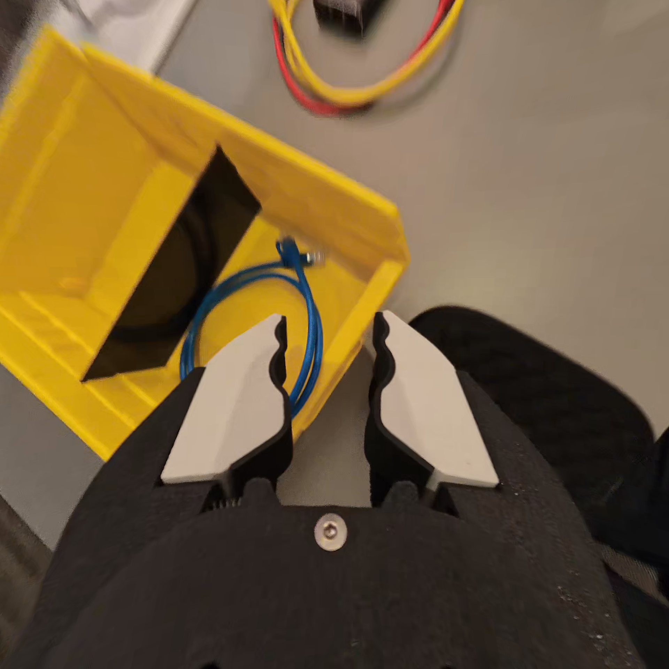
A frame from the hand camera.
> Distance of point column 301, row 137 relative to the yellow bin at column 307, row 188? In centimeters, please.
approximately 13.2 cm
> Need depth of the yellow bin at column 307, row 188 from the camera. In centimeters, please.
approximately 17.1 cm
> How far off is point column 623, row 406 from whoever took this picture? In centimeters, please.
approximately 18.7 cm
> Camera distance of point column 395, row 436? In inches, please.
approximately 2.8 in
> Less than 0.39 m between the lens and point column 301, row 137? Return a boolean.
true
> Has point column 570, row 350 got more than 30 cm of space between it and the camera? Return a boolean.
false
